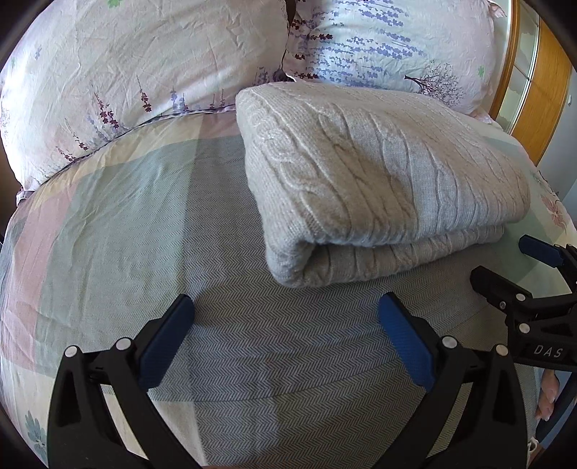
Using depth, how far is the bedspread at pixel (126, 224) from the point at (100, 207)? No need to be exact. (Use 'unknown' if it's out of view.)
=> about 6 centimeters
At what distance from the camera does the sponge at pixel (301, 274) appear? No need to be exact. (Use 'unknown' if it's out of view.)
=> unknown
